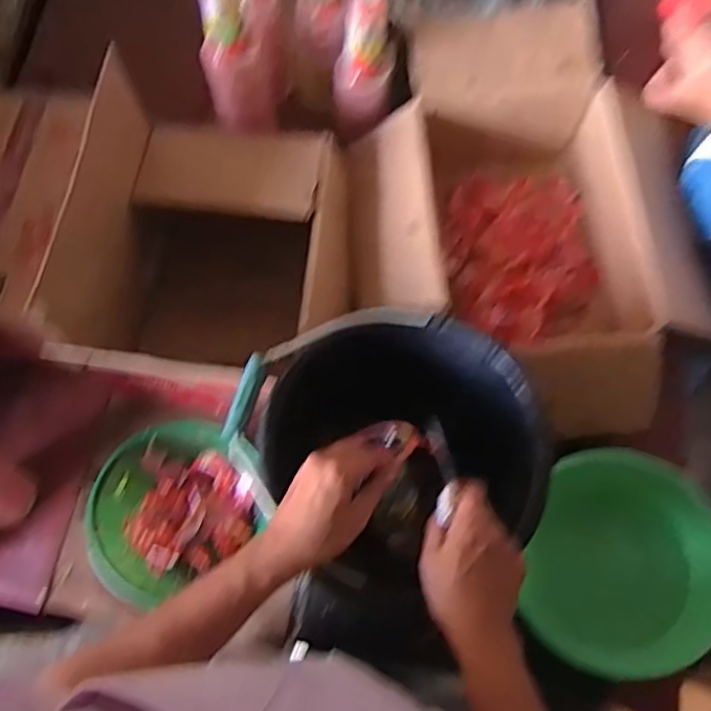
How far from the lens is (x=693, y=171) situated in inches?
31.72

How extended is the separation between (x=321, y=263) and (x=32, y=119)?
432 mm

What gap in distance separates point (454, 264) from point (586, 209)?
0.20m

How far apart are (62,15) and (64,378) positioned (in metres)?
0.65

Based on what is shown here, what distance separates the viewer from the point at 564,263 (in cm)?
87.3

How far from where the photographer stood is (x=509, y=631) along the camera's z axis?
468 mm

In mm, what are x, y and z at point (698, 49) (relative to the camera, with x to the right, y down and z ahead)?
(300, -266, 595)

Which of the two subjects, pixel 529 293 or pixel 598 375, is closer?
pixel 598 375

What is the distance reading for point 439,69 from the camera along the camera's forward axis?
828 mm

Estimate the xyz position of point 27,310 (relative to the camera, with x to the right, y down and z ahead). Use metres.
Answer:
(-0.322, -0.044, 0.588)

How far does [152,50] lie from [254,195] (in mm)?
544

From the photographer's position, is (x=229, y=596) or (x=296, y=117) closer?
(x=229, y=596)

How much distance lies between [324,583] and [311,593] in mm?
19

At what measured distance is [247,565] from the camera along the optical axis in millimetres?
462

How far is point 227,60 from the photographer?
2.653 ft

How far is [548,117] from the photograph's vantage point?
90.4 cm

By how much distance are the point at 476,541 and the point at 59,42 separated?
1.03 metres

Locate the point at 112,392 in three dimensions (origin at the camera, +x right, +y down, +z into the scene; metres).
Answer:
(-0.330, 0.050, 0.812)

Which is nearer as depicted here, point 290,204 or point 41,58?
point 290,204

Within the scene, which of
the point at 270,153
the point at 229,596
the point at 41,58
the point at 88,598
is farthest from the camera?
the point at 41,58

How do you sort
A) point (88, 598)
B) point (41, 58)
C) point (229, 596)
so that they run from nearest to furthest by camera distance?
point (229, 596) → point (88, 598) → point (41, 58)

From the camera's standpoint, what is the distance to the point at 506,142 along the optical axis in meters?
0.92

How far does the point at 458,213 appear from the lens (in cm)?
89.9
